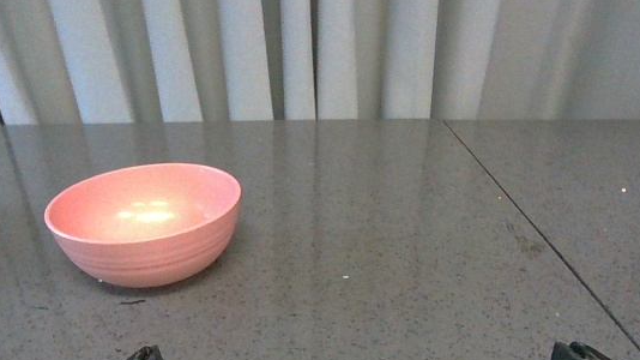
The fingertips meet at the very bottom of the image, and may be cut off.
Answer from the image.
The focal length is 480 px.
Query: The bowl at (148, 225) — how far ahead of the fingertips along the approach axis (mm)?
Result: It's 277 mm.
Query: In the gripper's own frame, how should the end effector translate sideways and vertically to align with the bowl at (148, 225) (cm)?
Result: Move 13.9 cm left and 11.3 cm down.
